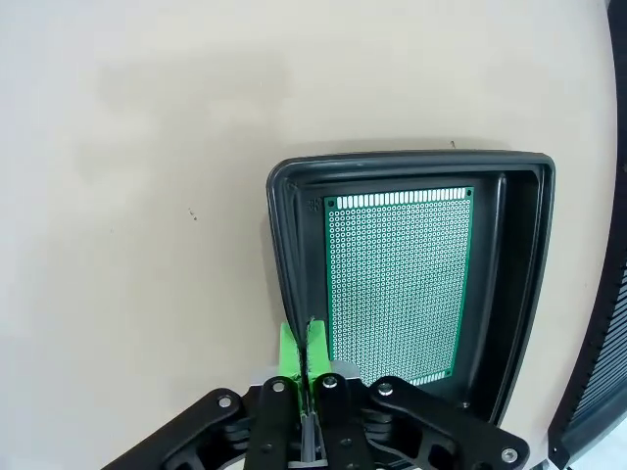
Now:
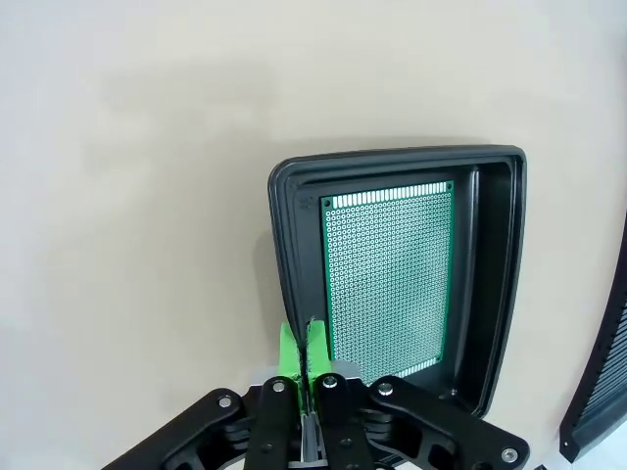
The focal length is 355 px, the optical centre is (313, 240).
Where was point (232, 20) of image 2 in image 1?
[75, 22]
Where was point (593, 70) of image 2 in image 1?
[558, 19]
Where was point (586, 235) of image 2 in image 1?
[562, 220]
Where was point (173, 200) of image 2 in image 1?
[37, 223]
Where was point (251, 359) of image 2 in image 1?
[144, 383]
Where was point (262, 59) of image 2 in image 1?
[103, 58]
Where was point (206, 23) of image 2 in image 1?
[51, 33]
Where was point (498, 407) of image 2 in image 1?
hidden
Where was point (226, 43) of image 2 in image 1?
[69, 49]
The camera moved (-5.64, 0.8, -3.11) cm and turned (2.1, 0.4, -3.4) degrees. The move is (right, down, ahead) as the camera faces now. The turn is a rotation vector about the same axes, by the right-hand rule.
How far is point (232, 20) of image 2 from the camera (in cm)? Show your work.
Same point in image 1: (75, 22)
Lens distortion: too large to triangulate
Depth by eye ≈ 13.5 cm
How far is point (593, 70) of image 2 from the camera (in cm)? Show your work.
Same point in image 1: (558, 19)
Lens distortion: too large to triangulate
Depth by eye ≈ 18.8 cm
